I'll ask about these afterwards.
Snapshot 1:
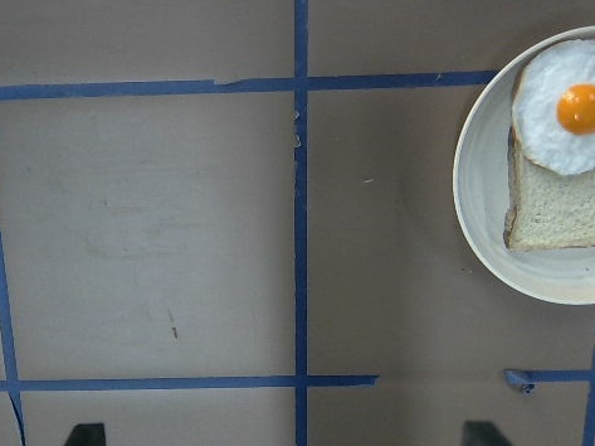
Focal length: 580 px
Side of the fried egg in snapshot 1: right.
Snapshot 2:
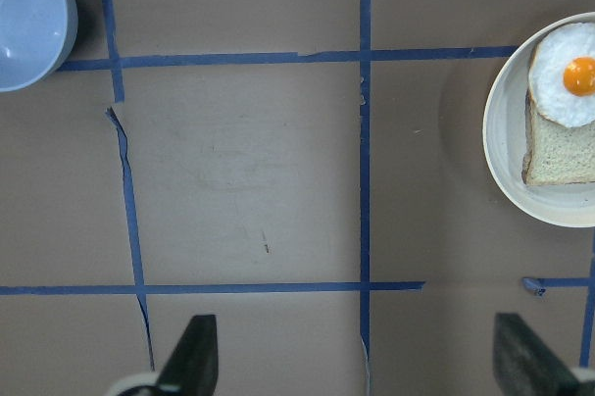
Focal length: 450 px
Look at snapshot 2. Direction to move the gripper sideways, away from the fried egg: left.
